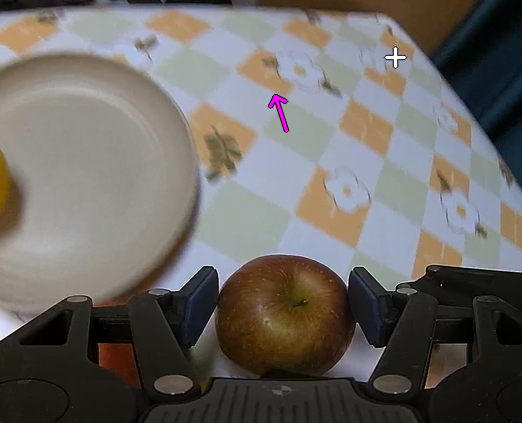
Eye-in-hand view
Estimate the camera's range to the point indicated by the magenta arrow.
About 326 mm
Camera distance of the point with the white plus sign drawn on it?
About 443 mm
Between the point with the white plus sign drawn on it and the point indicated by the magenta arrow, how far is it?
About 226 mm
